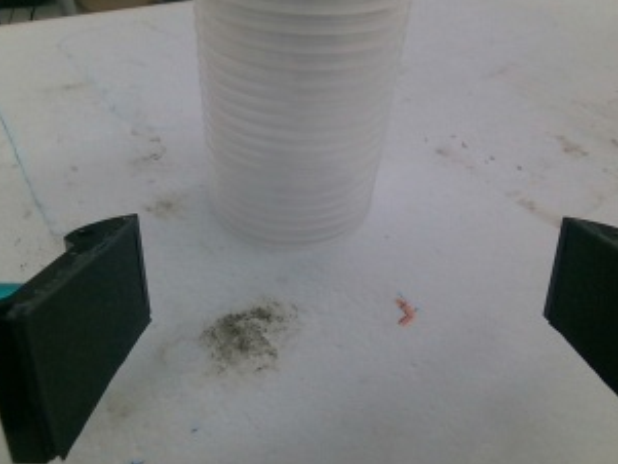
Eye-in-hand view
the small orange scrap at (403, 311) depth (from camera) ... 15.4 cm
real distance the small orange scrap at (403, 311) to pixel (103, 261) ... 10.4 cm
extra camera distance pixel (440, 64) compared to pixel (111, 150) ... 11.1 cm
